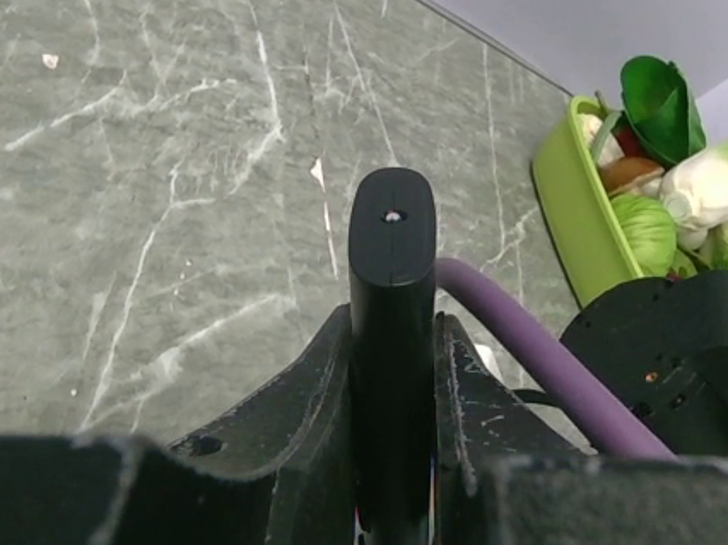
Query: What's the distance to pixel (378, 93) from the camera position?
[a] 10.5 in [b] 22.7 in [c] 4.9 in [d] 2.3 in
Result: [b] 22.7 in
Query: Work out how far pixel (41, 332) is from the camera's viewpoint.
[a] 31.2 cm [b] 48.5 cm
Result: [a] 31.2 cm
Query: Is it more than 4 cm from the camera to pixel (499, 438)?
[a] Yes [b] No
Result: [a] Yes
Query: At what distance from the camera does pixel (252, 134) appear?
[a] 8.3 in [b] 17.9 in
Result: [b] 17.9 in
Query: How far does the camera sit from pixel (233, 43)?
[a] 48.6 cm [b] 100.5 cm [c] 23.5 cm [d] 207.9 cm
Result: [a] 48.6 cm
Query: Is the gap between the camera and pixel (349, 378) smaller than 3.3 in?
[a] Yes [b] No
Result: [b] No
